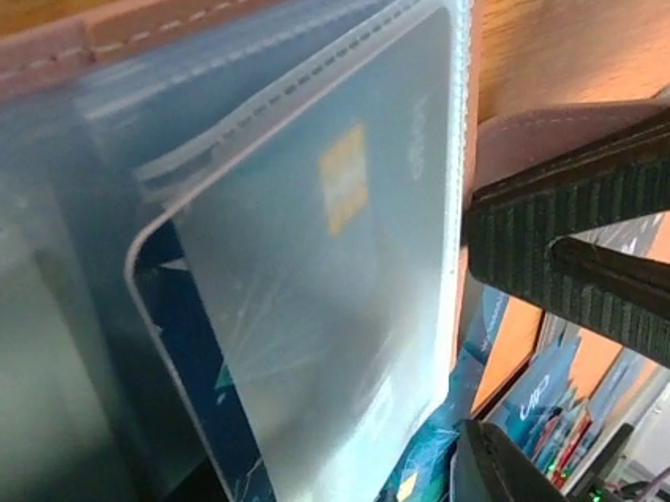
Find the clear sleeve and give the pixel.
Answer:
(203, 122)

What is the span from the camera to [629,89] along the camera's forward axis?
0.532 feet

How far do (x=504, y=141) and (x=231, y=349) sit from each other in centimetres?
6.7

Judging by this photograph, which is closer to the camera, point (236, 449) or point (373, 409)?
point (236, 449)

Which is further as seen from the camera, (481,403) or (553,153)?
(481,403)

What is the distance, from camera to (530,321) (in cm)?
19.7

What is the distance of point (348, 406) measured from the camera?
10.8cm

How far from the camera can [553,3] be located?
11.2 centimetres

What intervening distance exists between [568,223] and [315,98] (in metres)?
0.06

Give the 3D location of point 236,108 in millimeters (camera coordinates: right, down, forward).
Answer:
(-10, -15, 64)

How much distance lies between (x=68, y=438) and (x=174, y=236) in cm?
2.7

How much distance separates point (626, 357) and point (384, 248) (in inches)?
13.40

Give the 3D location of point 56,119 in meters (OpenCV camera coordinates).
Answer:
(-0.023, -0.011, 0.053)

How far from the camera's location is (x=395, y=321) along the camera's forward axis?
11.2cm

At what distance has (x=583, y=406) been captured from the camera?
357 mm

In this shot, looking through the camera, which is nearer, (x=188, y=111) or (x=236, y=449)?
(x=188, y=111)

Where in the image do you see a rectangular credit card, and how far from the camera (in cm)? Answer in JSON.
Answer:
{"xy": [338, 319], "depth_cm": 9.5}

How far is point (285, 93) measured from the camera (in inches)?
2.65

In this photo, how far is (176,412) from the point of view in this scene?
8.1cm
